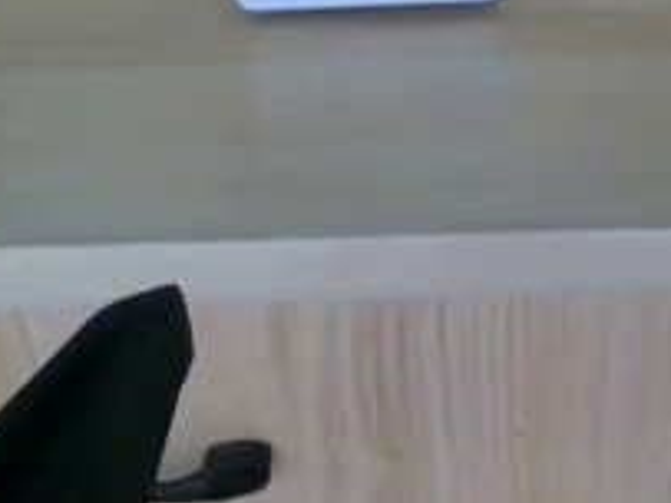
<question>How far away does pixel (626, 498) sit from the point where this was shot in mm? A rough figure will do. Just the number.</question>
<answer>346</answer>
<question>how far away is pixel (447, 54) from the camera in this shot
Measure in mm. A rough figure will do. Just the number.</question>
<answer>372</answer>
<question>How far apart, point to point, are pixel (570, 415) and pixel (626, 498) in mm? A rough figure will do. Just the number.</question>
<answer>45</answer>
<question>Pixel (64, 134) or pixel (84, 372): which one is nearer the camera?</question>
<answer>pixel (84, 372)</answer>
